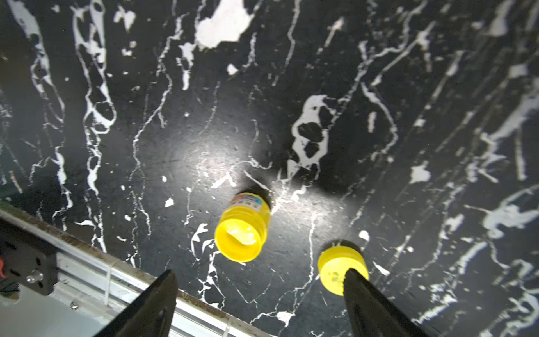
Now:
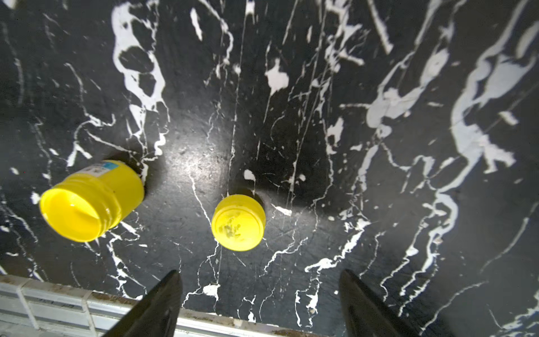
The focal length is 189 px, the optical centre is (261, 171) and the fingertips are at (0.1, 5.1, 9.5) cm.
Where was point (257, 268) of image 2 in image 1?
[336, 310]
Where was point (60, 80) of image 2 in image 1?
[241, 128]
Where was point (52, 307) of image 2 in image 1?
[126, 289]
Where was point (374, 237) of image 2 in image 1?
[456, 313]
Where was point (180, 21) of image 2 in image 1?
[359, 116]
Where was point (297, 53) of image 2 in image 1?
[444, 161]
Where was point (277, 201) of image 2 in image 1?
[379, 261]
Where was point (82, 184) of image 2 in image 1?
[251, 218]
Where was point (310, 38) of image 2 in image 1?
[459, 154]
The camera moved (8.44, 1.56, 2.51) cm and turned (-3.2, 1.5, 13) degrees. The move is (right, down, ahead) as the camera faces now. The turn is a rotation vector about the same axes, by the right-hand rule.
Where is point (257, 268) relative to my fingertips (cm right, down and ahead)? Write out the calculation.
Match in image 1: (336, 310)
Lens distortion: small
Without the rotation = (336, 310) rotated by (3.2, -1.5, -13) degrees = (355, 274)
Shift in x = 355 - 257 = 98 px
Pixels from centre = 355 - 261 = 94 px
Depth = (focal length * move right - pixels from centre * move ahead) / shift = (189 * 8.44 - 94 * 2.51) / 98 = (1595.16 - 235.94) / 98 = 1359.22 / 98 = 13.9 cm
Right of the camera ~ -0.3 cm
Down from the camera ~ 6.7 cm
From the fingertips = (right, down, depth) - fingertips = (-0.3, 6.7, 13.9) - (0.1, 5.1, 9.5) = (-0.4, 1.6, 4.4) cm
Between the fingers? no
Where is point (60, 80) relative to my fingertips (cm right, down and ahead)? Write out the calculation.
Match in image 1: (241, 128)
Lens distortion: small
Without the rotation = (241, 128) rotated by (3.2, -1.5, -13) degrees = (225, 123)
Shift in x = 225 - 60 = 165 px
Pixels from centre = 225 - 261 = -36 px
Depth = (focal length * move right - pixels from centre * move ahead) / shift = (189 * 8.44 - (-36) * 2.51) / 165 = (1595.16 - (-90.36)) / 165 = 1685.52 / 165 = 10.2 cm
Right of the camera ~ -10.9 cm
Down from the camera ~ -4.6 cm
From the fingertips = (right, down, depth) - fingertips = (-10.9, -4.6, 10.2) - (0.1, 5.1, 9.5) = (-11.0, -9.7, 0.7) cm
Between the fingers? no
